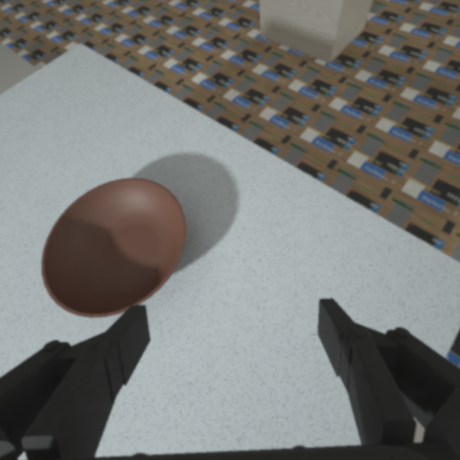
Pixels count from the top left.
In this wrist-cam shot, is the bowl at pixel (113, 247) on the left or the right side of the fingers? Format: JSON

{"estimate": "left"}

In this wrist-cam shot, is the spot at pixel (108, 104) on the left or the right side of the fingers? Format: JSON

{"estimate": "left"}

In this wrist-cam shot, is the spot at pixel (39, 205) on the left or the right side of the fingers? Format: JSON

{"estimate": "left"}

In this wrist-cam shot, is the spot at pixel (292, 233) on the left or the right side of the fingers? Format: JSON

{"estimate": "right"}

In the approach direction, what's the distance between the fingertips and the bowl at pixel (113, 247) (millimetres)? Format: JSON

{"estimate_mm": 169}

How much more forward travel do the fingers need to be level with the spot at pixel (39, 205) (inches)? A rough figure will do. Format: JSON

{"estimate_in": 9}

